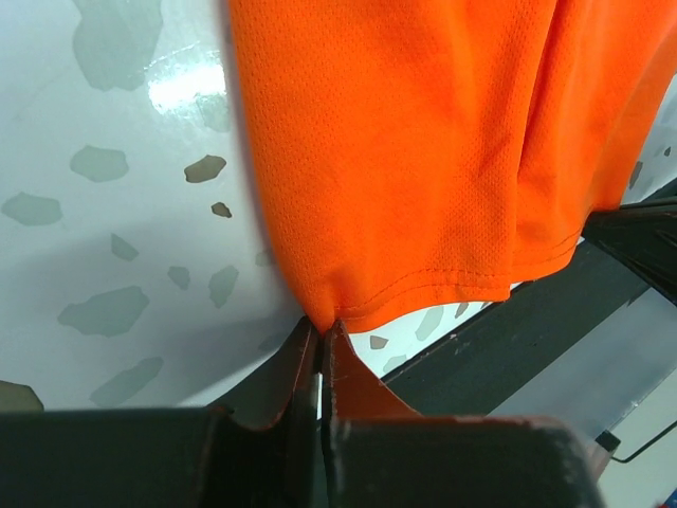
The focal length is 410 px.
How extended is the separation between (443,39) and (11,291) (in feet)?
0.406

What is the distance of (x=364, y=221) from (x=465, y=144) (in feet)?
0.150

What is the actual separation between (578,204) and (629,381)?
498 mm

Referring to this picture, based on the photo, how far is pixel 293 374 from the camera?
0.301ft

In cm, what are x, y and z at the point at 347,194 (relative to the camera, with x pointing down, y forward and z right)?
(-1.9, 12.3, 0.1)

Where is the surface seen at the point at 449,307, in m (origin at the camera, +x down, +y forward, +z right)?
(0.025, 0.202, 0.051)

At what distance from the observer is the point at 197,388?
136 millimetres

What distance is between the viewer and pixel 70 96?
7.9cm

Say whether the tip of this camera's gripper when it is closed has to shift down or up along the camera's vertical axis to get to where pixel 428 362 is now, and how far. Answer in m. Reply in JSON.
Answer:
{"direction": "down", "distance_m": 0.030}

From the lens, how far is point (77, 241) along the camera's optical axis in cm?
9.3

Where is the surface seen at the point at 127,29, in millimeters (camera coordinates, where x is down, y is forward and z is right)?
(-44, 79, -42)

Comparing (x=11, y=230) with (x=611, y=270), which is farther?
(x=611, y=270)

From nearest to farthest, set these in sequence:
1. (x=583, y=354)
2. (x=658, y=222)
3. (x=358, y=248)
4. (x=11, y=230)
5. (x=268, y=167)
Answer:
(x=11, y=230), (x=268, y=167), (x=358, y=248), (x=658, y=222), (x=583, y=354)

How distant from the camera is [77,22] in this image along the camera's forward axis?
0.075 metres

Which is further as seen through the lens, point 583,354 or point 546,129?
point 583,354

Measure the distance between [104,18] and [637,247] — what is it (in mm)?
246

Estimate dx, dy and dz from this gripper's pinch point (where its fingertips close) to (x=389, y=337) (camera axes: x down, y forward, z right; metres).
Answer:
(0.011, 0.037, 0.028)

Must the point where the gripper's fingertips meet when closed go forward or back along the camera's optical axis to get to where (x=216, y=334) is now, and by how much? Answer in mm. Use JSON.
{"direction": "back", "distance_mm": 19}

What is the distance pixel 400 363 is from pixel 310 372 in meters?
0.117

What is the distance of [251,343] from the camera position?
0.458ft

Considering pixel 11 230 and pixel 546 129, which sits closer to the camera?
pixel 11 230

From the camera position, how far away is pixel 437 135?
0.439ft

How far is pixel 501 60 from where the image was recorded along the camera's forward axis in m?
0.129

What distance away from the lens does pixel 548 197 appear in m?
0.166

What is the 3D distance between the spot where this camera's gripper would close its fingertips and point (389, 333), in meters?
0.047

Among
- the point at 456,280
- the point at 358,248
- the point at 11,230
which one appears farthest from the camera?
the point at 456,280
